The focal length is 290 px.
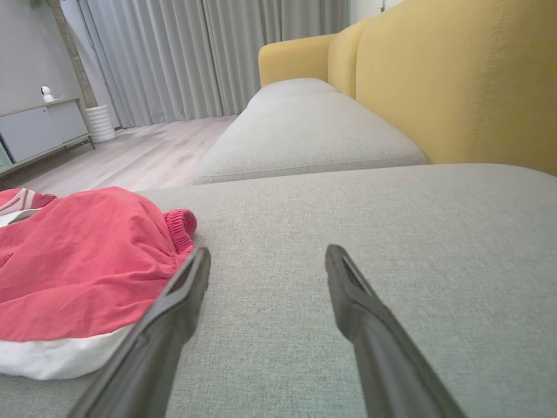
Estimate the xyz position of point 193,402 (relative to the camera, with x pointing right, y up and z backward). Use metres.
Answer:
(-0.052, -0.118, -0.163)

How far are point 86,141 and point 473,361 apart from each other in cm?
375.3

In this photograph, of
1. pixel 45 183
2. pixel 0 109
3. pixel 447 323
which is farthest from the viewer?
pixel 0 109

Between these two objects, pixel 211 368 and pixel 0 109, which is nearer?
pixel 211 368

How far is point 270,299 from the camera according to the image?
0.222m

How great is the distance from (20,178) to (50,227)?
9.014 ft

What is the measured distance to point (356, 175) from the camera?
441mm

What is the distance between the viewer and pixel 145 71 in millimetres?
3616

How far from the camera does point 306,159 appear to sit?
64.7cm

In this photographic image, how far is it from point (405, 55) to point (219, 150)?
22.73 inches

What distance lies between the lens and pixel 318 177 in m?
0.448

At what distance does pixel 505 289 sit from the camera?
21.3cm

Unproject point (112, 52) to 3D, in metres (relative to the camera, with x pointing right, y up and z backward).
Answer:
(-2.053, 1.934, -3.522)

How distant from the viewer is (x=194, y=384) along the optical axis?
171mm

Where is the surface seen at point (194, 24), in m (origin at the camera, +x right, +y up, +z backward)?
(-0.968, 2.127, -3.374)

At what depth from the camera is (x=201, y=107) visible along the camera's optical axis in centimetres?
376.8

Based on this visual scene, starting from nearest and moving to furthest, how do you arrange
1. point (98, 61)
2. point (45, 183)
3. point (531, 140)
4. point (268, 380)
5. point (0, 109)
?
point (268, 380) → point (531, 140) → point (45, 183) → point (0, 109) → point (98, 61)

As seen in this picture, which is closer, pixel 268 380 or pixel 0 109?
pixel 268 380

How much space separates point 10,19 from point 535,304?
3.704m

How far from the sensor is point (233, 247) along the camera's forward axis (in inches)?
11.19

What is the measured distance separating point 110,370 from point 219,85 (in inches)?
156.91

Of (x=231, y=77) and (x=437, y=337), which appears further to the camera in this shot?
(x=231, y=77)

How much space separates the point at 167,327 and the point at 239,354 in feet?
0.439
